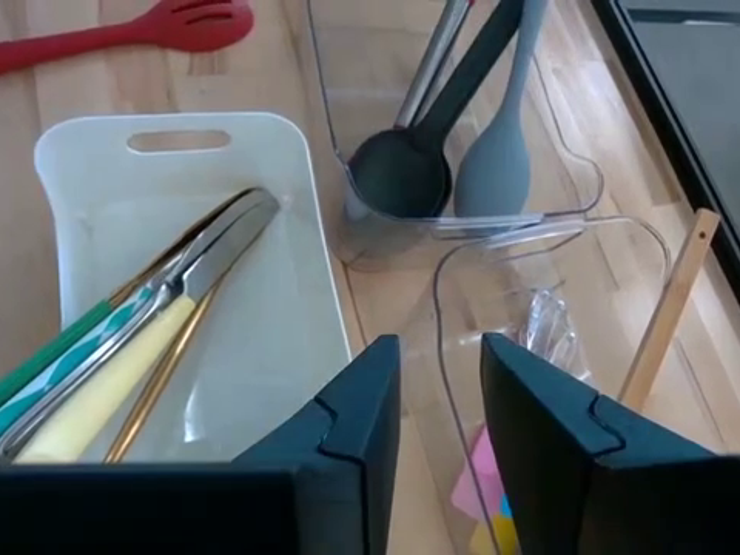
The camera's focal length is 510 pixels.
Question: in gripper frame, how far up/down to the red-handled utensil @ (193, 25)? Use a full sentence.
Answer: For the arm to point straight at the red-handled utensil @ (193, 25), its up/down shift in the gripper's frame is 10 cm up.

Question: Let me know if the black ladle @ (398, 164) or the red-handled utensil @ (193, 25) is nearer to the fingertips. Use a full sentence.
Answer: Comparing the black ladle @ (398, 164) with the red-handled utensil @ (193, 25), the fingertips are nearer to the black ladle.

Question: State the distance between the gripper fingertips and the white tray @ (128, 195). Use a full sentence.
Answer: The gap from the gripper tips to the white tray @ (128, 195) is around 28 cm.

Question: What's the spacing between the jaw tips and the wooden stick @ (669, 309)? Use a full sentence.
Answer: The distance separating the wooden stick @ (669, 309) from the fingertips is 26 cm.

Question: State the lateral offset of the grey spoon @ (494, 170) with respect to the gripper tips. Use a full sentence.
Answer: The horizontal offset in the image from the tool tip to the grey spoon @ (494, 170) is 6 cm to the right.

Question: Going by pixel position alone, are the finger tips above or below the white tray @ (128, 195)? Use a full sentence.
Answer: The finger tips appear below the white tray @ (128, 195) in the image.

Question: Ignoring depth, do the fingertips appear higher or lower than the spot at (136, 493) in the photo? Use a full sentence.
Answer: The fingertips are higher in the photo.

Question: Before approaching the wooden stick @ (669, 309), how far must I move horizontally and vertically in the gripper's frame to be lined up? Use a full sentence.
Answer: The sideways and vertical offset from the gripper's axis to the wooden stick @ (669, 309) is 16 cm to the right and 8 cm down.

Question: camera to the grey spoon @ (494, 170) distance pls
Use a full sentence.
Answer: The grey spoon @ (494, 170) is at a depth of 37 cm.

